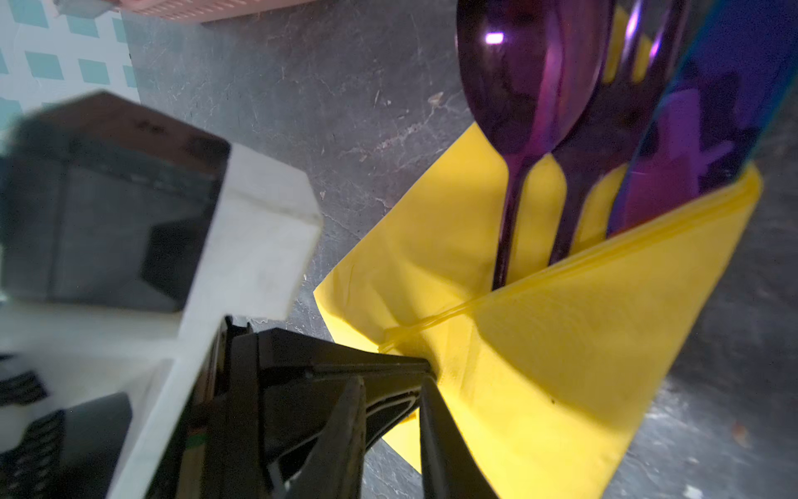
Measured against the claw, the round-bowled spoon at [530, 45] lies right.
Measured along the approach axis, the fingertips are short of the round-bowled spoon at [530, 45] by 0.9in.
